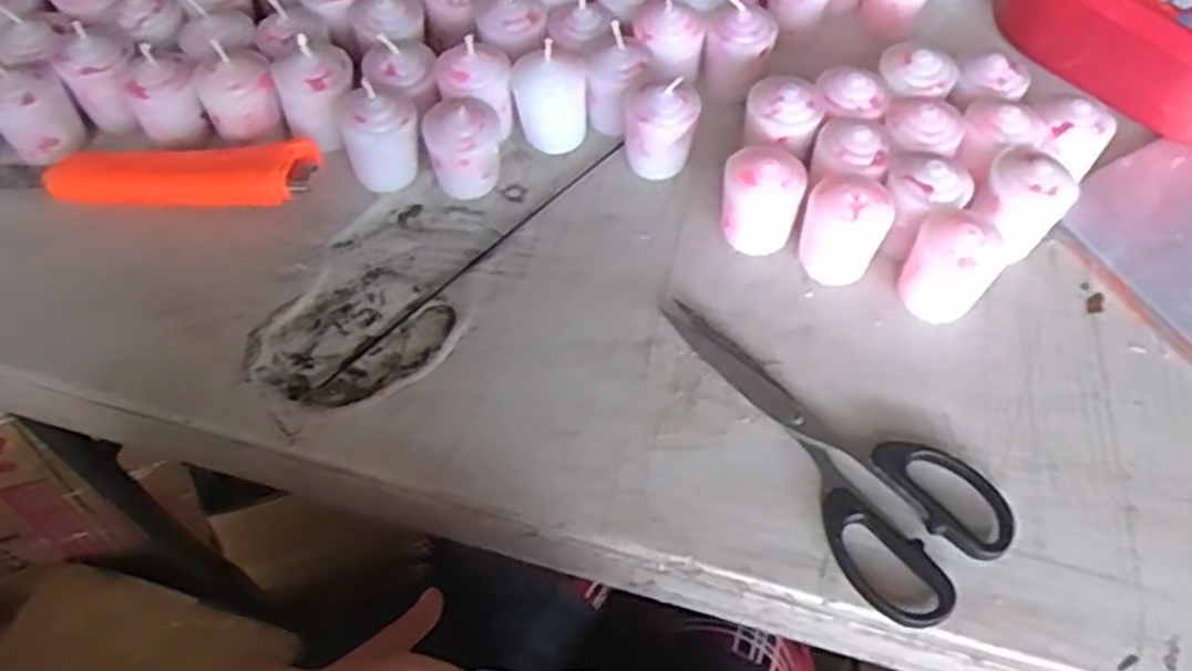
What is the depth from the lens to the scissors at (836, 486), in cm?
38.4
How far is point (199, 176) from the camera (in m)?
0.440
